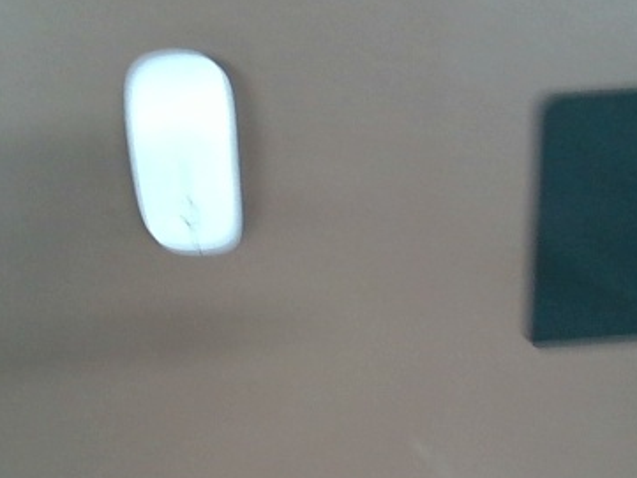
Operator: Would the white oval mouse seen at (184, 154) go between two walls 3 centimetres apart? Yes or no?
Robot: no
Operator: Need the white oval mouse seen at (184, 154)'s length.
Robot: 11.8 centimetres
